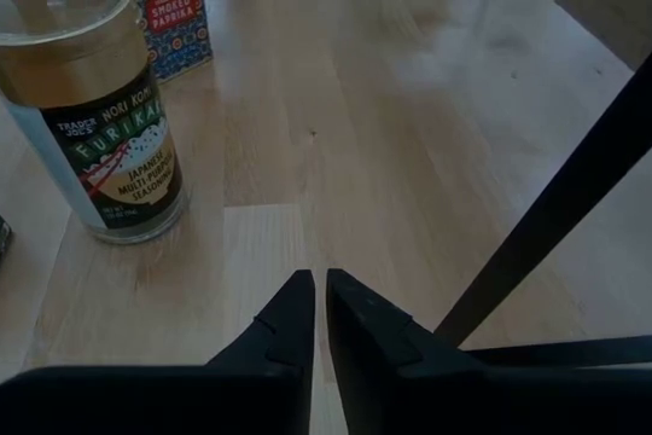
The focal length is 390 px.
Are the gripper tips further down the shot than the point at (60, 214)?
Yes
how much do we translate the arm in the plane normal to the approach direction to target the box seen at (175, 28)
0.089 m to the left / 0.086 m up
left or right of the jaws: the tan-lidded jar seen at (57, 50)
Left
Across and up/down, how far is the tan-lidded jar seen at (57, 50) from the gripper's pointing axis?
0.085 m to the left / 0.063 m up
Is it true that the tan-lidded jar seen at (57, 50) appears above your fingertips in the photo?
Yes
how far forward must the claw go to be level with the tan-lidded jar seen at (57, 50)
0.045 m
